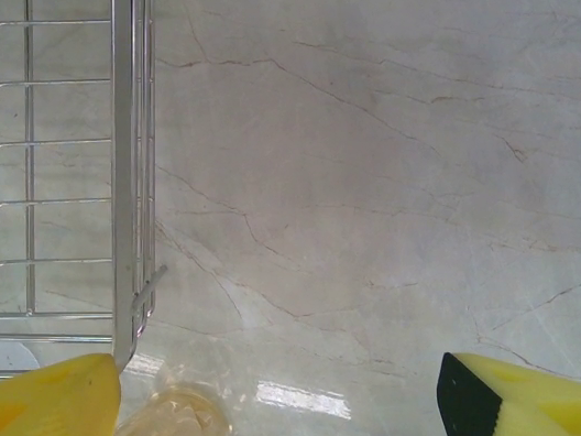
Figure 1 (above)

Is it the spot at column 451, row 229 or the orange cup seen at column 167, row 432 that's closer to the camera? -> The orange cup seen at column 167, row 432
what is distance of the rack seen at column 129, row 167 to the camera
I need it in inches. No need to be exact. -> 5 inches
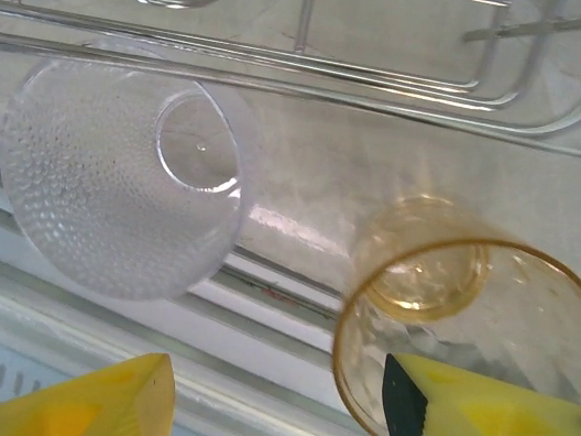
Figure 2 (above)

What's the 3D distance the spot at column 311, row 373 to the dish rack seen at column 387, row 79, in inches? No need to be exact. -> 6 inches
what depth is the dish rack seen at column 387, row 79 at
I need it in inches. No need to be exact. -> 7 inches
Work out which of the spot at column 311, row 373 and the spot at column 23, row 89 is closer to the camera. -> The spot at column 23, row 89
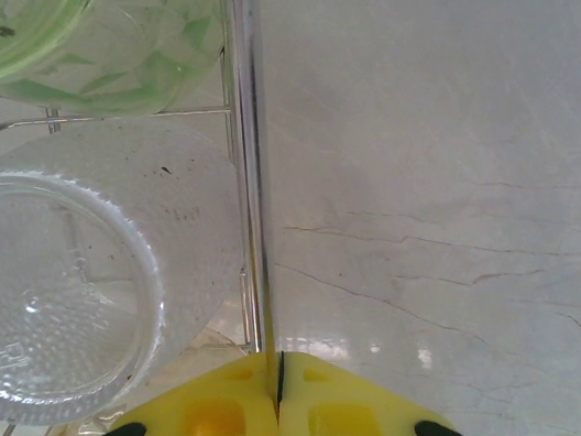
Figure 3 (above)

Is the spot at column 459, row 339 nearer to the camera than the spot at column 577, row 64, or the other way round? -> The spot at column 577, row 64
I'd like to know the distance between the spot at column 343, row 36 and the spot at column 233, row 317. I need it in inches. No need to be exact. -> 5 inches
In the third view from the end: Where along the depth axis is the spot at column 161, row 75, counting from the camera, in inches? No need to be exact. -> 9 inches
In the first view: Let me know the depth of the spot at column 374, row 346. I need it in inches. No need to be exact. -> 9 inches
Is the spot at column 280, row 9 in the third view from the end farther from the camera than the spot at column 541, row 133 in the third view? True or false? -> True
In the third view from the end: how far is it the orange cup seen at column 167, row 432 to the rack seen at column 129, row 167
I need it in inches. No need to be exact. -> 5 inches
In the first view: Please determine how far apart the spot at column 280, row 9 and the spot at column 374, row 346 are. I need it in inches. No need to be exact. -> 8 inches
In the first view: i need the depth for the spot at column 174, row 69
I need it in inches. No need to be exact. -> 9 inches
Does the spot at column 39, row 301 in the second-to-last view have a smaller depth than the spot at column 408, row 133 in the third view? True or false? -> False
